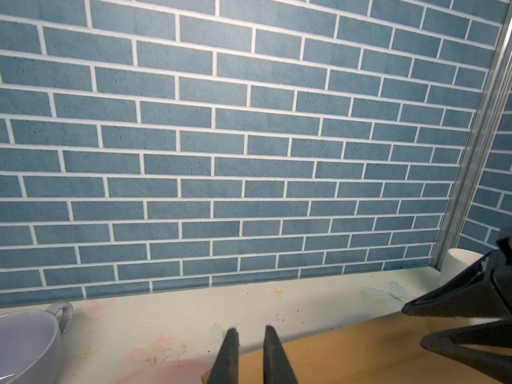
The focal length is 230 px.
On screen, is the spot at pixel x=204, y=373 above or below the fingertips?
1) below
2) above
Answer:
1
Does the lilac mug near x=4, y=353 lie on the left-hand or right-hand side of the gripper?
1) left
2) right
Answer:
1
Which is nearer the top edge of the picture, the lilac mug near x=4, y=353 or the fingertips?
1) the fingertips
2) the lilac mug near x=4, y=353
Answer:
1
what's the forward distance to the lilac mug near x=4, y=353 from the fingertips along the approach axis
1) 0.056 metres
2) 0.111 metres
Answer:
2
